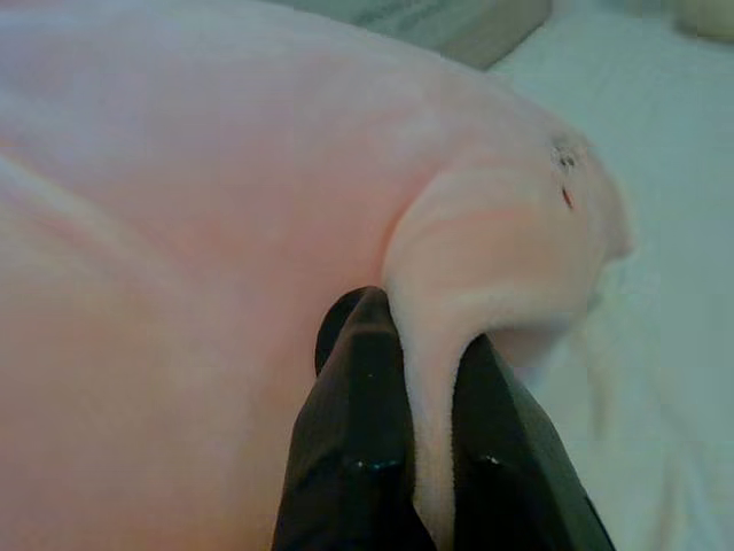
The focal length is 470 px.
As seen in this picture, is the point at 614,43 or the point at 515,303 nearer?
the point at 515,303

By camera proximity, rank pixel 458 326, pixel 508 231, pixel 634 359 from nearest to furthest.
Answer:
1. pixel 458 326
2. pixel 508 231
3. pixel 634 359

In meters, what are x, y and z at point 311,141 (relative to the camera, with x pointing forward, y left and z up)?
(0.125, 0.015, 0.035)

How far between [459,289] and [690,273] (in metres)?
0.399

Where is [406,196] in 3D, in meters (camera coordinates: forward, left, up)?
(0.118, -0.010, 0.019)

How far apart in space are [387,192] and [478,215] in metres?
0.029

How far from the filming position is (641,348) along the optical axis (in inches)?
12.94

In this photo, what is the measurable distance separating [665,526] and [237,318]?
0.873 ft

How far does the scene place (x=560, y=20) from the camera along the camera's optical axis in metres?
0.882

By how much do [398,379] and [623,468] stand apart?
27.1 centimetres

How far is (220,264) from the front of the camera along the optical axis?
11.1 centimetres

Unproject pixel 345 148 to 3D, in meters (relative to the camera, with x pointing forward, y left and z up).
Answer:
(0.125, 0.005, 0.033)

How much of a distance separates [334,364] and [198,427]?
0.041 m

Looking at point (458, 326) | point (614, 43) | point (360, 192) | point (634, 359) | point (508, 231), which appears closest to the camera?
point (458, 326)

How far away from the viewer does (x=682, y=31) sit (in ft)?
2.724

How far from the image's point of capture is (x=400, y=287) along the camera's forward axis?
7.7cm

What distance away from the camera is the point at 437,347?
6.7cm

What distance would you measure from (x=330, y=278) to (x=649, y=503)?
9.95 inches

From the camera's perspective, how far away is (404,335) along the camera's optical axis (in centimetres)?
6.8

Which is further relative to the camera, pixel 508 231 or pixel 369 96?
pixel 369 96

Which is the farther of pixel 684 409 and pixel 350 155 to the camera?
pixel 684 409

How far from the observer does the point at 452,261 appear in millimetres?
83

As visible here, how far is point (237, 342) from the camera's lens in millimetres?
102
